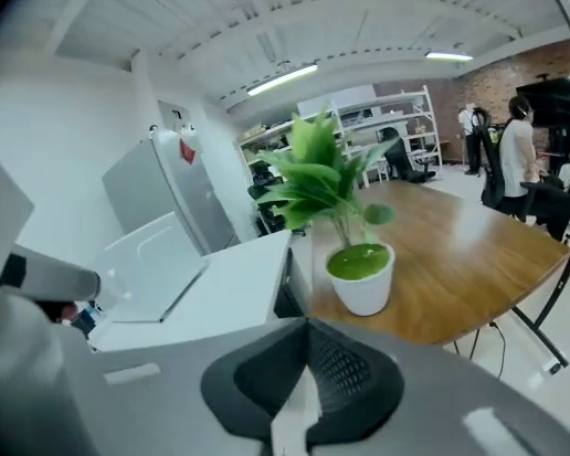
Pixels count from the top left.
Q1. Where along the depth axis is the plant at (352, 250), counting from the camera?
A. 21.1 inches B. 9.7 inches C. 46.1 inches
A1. B

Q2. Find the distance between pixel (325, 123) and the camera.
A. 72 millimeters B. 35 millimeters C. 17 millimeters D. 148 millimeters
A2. D

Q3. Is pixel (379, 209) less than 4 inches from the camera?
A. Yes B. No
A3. B

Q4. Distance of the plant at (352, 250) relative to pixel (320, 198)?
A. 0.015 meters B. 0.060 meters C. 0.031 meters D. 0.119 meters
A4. D

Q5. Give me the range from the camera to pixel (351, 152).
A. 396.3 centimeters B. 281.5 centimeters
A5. B

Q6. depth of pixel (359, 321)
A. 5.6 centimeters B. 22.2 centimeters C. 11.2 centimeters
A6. B

